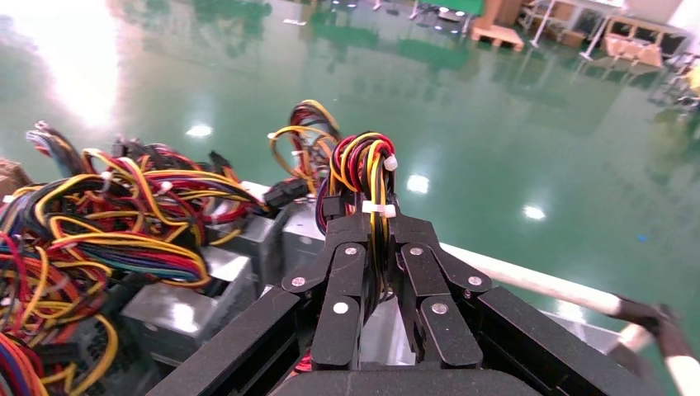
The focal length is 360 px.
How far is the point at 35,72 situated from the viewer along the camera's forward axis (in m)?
2.384

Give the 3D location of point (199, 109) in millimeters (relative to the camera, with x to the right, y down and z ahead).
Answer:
(-1040, -629, 2436)

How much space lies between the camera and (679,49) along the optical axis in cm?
539.9

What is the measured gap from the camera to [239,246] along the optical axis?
34.8 cm

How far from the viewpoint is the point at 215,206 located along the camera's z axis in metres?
0.345

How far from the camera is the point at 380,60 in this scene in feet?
12.478

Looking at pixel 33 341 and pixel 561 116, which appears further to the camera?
pixel 561 116

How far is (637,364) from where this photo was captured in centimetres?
47.8

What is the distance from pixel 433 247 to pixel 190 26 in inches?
166.09

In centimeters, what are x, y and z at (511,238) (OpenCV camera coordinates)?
(87.2, 19.9, 197.3)

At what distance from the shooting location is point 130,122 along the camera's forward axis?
2176mm

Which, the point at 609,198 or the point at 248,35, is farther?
the point at 248,35

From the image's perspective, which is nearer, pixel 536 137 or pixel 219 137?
pixel 219 137

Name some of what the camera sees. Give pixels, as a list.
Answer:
- wires [364,165]

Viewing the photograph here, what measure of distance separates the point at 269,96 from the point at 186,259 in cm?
272.3

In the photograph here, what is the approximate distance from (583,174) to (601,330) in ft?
8.495

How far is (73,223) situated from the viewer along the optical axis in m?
0.209

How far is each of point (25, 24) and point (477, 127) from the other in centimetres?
374.6
